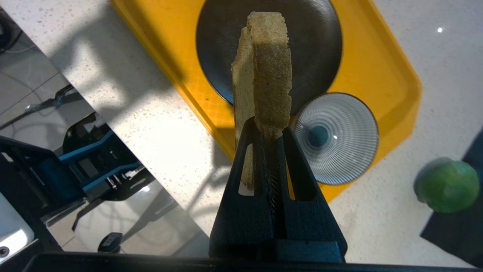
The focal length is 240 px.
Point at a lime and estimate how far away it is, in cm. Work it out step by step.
Pixel: (447, 184)
Opposite edges: (431, 209), (464, 161)
Size in pixels = sqrt((464 - 431)^2 + (209 - 161)^2) = 58 px
Actual size: about 8.1 cm
Distance = focal length * actual size / size in pixels = 240 * 8.1 / 58 = 33.5 cm
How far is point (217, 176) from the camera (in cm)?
33.7
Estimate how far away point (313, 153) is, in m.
0.33
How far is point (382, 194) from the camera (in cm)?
37.0
